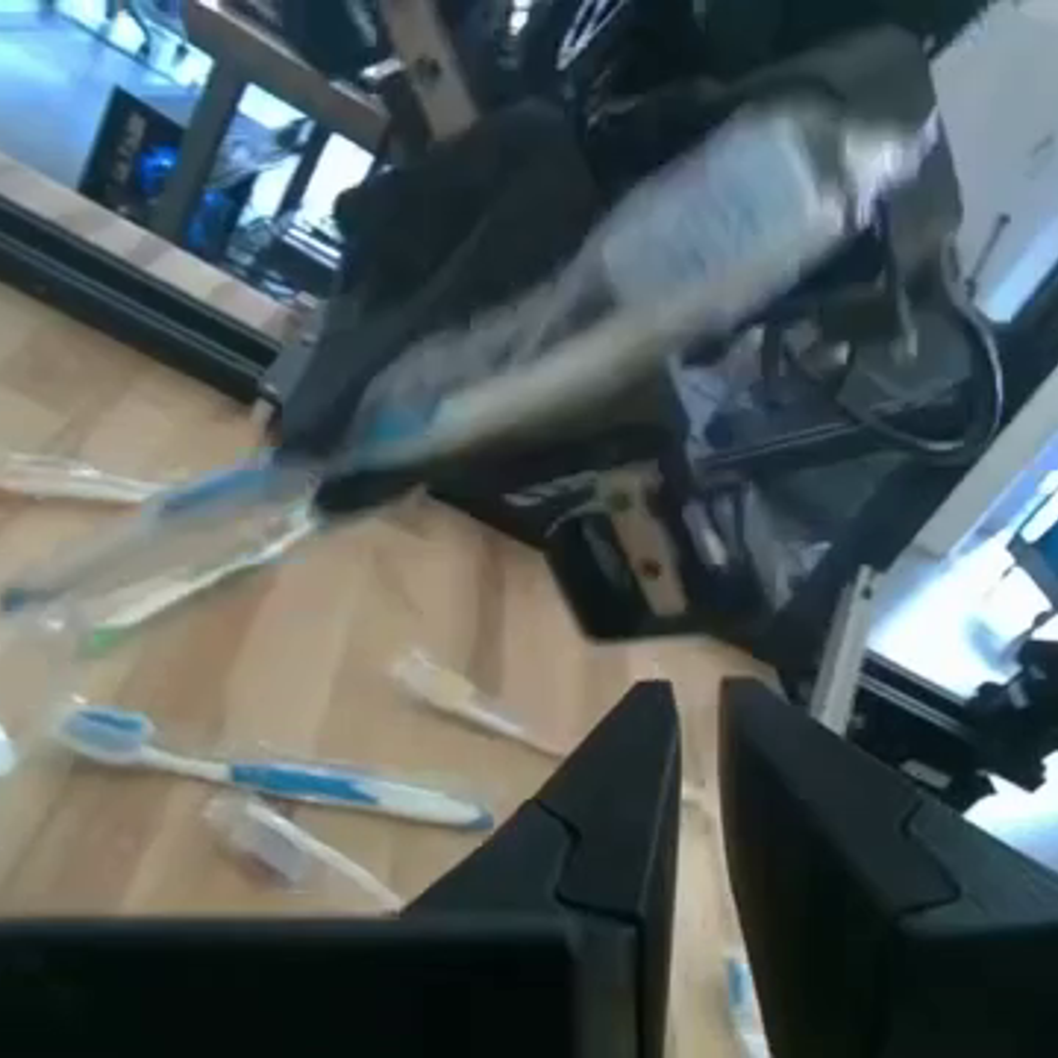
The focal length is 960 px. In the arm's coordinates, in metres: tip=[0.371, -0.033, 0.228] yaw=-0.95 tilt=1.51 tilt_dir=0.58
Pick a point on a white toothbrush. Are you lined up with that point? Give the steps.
White toothbrush: pixel (104, 733)
Spot straight below the gripper: below the image
Error right in the image ≈ -0.092 m
Error up in the image ≈ 0.185 m
Image right, in the arm's axes = (cos(yaw), sin(yaw)) = (cos(-0.95), sin(-0.95)) = (0.582, -0.813)
Image up, in the arm's axes = (-sin(yaw), cos(yaw)) = (0.813, 0.582)
Move = error right × image right + error up × image up = -0.092 × (0.582, -0.813) + 0.185 × (0.813, 0.582) = (0.097, 0.182) m
New position = tip + move = (0.371, -0.033) + (0.097, 0.182) = (0.468, 0.149) m
Length of the move = √(0.097² + 0.182²) = 0.206 m
Lined up (within 0.02 m)? 0.206 ≥ 0.02, so no
